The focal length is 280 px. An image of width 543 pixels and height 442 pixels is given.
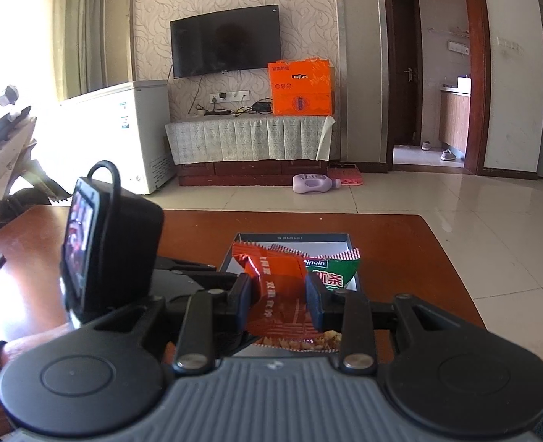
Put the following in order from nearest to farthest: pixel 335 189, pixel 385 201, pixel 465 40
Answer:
pixel 385 201 → pixel 335 189 → pixel 465 40

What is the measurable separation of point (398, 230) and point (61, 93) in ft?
8.480

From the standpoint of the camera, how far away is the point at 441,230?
132.9cm

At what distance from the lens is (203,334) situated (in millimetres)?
68

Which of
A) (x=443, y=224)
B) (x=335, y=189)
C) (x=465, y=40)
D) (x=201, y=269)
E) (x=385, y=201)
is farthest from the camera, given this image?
(x=465, y=40)

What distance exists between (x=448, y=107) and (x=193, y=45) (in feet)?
9.497

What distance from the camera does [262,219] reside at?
0.555 m

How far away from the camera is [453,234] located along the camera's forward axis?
1275 mm

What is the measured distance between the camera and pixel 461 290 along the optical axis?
324 millimetres

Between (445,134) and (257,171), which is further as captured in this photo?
(445,134)

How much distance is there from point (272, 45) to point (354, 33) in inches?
25.32

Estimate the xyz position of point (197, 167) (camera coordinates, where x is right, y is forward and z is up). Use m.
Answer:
(-0.555, 2.060, 0.398)

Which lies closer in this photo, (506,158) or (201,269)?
(201,269)

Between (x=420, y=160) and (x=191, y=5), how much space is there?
103.94 inches

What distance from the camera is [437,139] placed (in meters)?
3.137

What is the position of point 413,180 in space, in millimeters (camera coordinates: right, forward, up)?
(1125, 2033, 312)

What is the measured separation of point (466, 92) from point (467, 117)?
27.9cm

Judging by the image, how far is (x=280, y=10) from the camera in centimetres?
177.5

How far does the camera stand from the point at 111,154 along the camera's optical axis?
6.013 feet

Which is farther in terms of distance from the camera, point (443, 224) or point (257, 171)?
point (257, 171)

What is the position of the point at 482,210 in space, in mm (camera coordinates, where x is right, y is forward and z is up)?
(1382, 1482, 50)

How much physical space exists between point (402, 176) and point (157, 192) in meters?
1.958

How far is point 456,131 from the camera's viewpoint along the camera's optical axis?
8.627 feet
